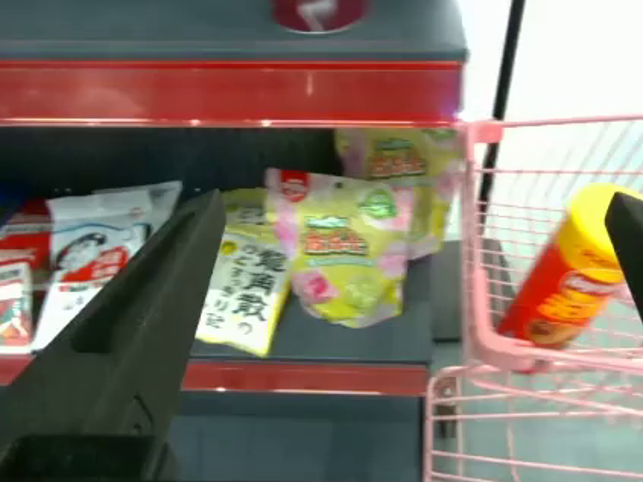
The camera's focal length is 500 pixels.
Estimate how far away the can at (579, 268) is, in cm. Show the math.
Actual size: about 6.1 cm
Opposite edges: (545, 248), (615, 289)
Size in pixels = sqrt((615 - 545)^2 + (289 - 248)^2) = 81 px
Depth = focal length * actual size / size in pixels = 500 * 6.1 / 81 = 37.7 cm
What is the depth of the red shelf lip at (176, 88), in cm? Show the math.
Actual size: about 4.0 cm
Opposite edges: (176, 61), (176, 125)
Size in pixels = 125 - 61 = 64 px
Depth = focal length * actual size / size in pixels = 500 * 4.0 / 64 = 31.2 cm
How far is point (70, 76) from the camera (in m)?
0.32
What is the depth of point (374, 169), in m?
0.68
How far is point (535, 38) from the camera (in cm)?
217.6
